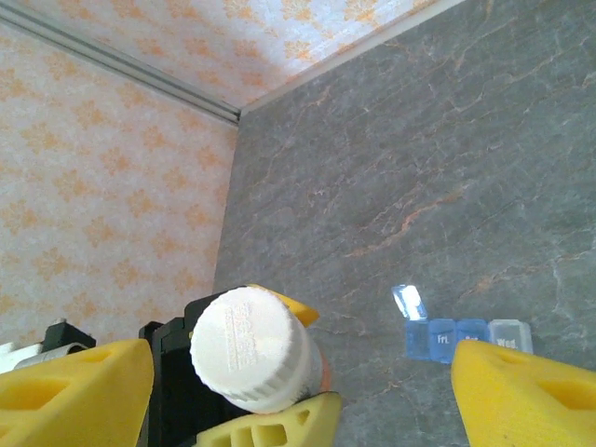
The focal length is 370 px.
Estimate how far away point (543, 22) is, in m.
0.363
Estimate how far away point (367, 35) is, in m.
0.565
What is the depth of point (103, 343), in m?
0.677
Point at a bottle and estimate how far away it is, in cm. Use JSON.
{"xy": [252, 349], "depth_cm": 13.3}
